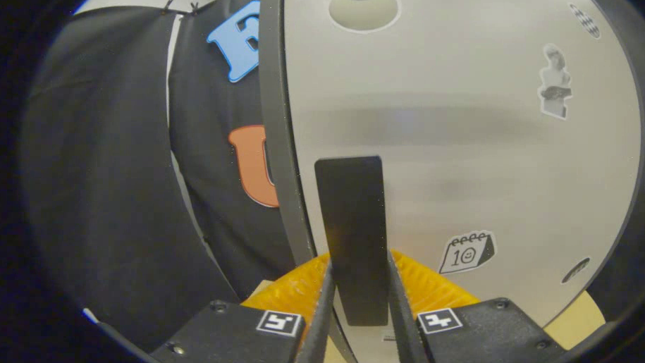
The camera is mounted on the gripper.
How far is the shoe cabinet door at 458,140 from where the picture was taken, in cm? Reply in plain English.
Relative to the camera, the shoe cabinet door at 458,140 sits at a depth of 12.1 cm.
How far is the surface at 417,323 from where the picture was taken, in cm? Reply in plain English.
Relative to the camera, the surface at 417,323 sits at a depth of 6.0 cm.
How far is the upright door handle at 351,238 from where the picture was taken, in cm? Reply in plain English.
Relative to the camera, the upright door handle at 351,238 sits at a depth of 11.9 cm.
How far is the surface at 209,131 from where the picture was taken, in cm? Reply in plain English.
Relative to the camera, the surface at 209,131 sits at a depth of 73.9 cm.
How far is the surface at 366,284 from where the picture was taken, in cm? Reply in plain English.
Relative to the camera, the surface at 366,284 sits at a depth of 12.5 cm.
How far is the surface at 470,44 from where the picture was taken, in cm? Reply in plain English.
Relative to the camera, the surface at 470,44 sits at a depth of 9.7 cm.
